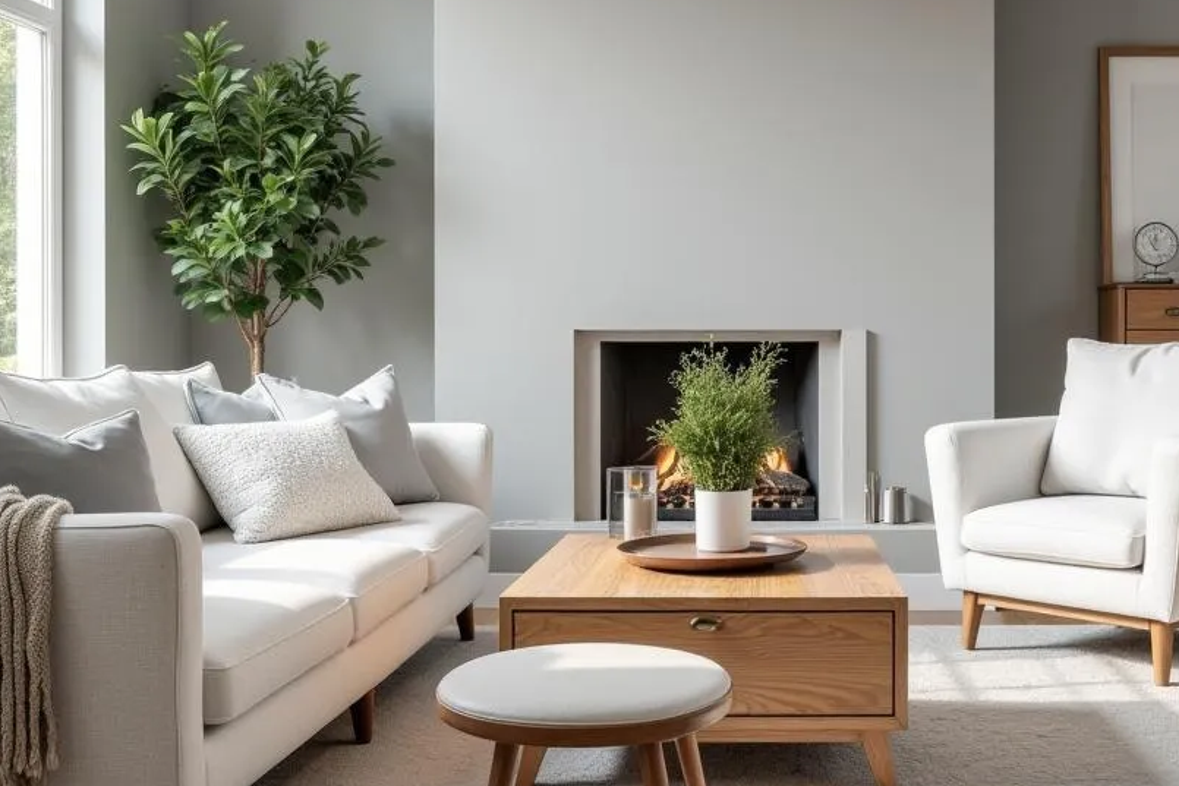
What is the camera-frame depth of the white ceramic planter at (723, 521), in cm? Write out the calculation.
Edges: (722, 491), (722, 554)
Physical size across the view ≈ 14.1 cm
Apparent size = 554 - 491 = 63 px
Focal length ≈ 1450 px
Depth = focal length * physical size / apparent size = 1450 * 14.1 / 63 = 324.5 cm
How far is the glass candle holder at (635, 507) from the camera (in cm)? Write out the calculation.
Edges: (631, 466), (631, 541)
Physical size across the view ≈ 18.2 cm
Apparent size = 541 - 466 = 75 px
Depth = focal length * physical size / apparent size = 1450 * 18.2 / 75 = 351.9 cm
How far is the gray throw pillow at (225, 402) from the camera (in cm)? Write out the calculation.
Edges: (187, 400), (277, 417)
Physical size across the view ≈ 24.0 cm
Apparent size = sqrt((277 - 187)^2 + (417 - 400)^2) = 92 px
Depth = focal length * physical size / apparent size = 1450 * 24.0 / 92 = 378.3 cm
